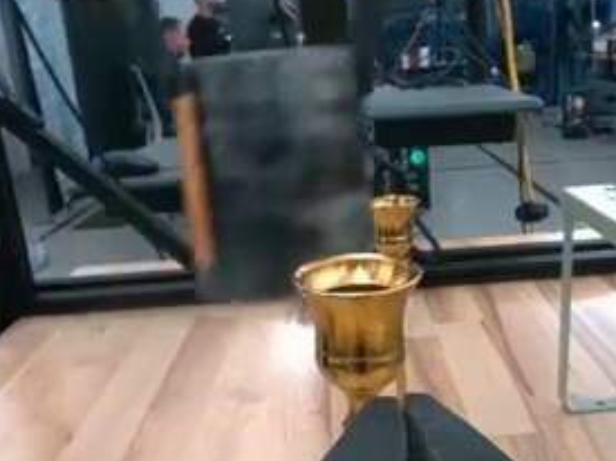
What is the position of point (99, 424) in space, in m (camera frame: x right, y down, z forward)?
(-0.151, 0.141, 0.526)

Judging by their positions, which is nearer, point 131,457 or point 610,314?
point 131,457

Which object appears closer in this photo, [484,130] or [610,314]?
[610,314]

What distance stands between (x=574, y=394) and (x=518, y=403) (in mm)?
43

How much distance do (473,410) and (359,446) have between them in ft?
1.430

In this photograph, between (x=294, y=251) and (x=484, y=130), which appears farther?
(x=484, y=130)

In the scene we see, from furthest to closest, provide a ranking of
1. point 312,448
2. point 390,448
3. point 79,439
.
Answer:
point 79,439 > point 312,448 > point 390,448

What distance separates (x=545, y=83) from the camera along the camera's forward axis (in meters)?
5.431

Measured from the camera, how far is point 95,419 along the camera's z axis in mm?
531

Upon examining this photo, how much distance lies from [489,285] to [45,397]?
0.435 m

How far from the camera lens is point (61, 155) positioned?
0.755 m

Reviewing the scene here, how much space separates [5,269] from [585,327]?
574 mm

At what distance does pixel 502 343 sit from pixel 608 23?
5.179 m

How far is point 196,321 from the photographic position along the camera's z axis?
28.08 inches

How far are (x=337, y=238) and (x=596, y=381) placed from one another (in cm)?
33.4

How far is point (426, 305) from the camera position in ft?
2.294

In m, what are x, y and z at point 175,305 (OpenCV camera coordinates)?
(-0.137, 0.079, 0.763)

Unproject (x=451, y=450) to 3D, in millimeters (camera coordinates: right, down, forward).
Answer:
(16, 25, 81)

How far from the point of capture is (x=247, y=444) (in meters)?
0.477

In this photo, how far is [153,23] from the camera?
299 millimetres

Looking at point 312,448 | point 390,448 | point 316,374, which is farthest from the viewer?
point 316,374

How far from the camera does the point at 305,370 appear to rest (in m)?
0.580

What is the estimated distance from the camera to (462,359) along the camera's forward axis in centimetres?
57.7
